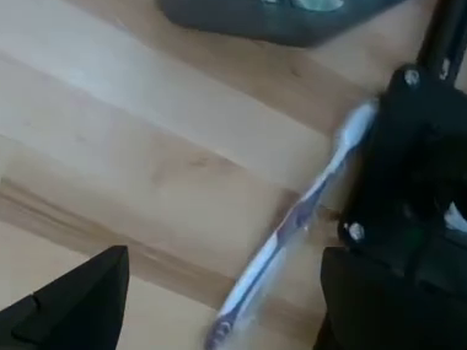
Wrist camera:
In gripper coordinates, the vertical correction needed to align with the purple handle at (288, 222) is 5 cm down.
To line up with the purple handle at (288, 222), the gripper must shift right.
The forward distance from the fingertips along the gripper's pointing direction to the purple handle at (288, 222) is 14 cm.
